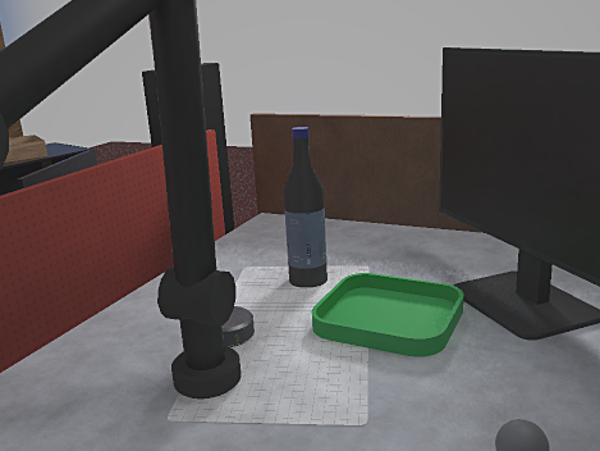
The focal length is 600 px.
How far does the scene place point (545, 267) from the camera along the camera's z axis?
1.004m

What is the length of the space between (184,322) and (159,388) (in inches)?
4.72

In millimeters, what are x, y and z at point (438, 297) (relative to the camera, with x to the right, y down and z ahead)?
(248, 130, 1080)

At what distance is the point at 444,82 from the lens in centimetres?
115.9

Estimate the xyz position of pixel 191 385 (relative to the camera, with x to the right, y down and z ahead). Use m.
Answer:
(-0.148, 0.217, 0.821)

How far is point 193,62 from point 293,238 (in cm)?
47.7

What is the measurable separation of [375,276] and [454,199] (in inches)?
9.03

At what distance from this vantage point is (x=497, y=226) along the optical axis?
1.075 meters

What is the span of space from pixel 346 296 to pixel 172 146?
0.489m

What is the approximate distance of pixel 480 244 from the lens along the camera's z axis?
4.372 ft

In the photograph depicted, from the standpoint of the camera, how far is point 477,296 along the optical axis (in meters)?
1.063

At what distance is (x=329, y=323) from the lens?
3.128 feet

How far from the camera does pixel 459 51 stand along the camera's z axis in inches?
43.26

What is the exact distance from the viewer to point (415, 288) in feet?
3.593

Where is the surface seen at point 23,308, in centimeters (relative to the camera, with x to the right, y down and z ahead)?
(-51.4, 15.4, 112.2)

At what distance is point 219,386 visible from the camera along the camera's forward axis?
0.826 metres

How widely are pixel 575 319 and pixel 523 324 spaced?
0.086 metres
